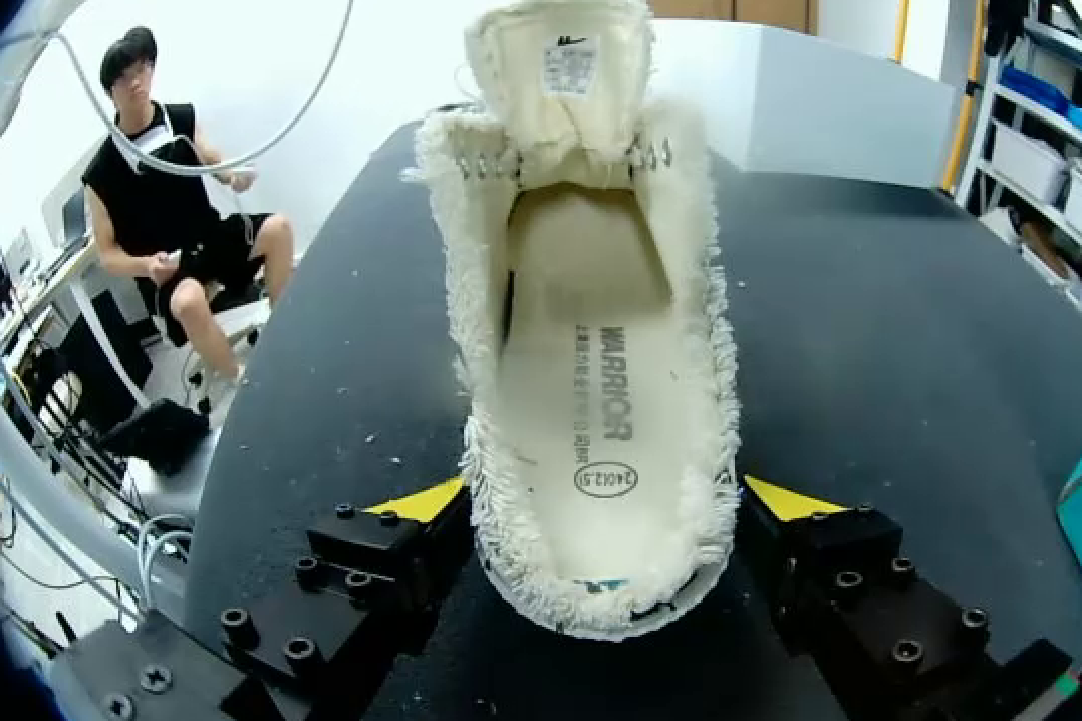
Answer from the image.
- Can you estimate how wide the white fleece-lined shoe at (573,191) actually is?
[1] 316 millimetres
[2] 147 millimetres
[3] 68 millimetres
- 3
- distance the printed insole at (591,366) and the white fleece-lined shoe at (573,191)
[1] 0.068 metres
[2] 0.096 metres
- 1
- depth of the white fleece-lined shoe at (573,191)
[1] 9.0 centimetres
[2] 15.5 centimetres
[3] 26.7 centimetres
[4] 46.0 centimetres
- 2
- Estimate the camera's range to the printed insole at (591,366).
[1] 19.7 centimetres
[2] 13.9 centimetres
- 2
